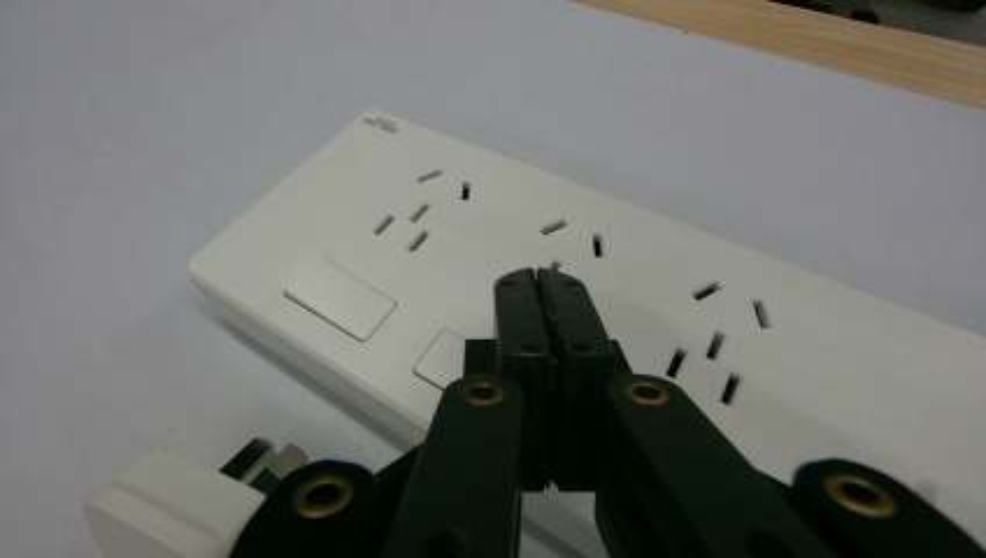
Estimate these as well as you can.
<question>How far is it from the flat rocker switch at (340, 301) over to the plug at (175, 508)? Round it.</question>
<answer>6 centimeters</answer>
<question>Who's farther from the camera here, the plug or the flat rocker switch?</question>
<answer>the flat rocker switch</answer>
